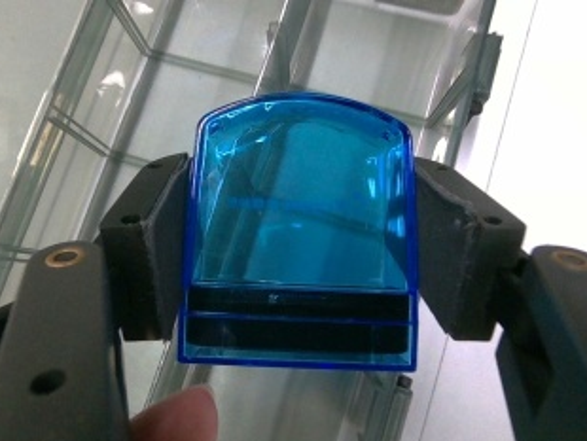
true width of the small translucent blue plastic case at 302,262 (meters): 0.049
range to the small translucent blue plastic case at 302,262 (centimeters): 8.6
